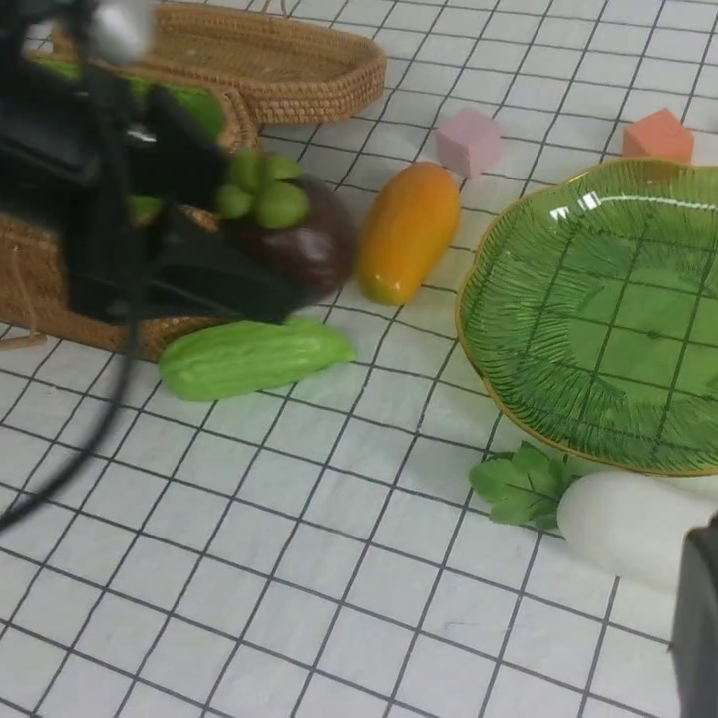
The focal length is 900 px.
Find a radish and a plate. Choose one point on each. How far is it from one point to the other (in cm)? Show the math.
Radish: pixel (622, 515), depth ≈ 47.8 cm
Plate: pixel (666, 302), depth ≈ 61.0 cm
Gap in the image plane ≈ 13.8 cm
Depth gap = 61.0 - 47.8 = 13.2 cm
Distance = sqrt(gap in the image plane^2 + depth gap^2) = sqrt(13.8^2 + 13.2^2) = 19.1 cm
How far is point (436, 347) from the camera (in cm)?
61.7
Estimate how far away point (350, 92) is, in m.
0.699
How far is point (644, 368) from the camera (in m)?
0.582
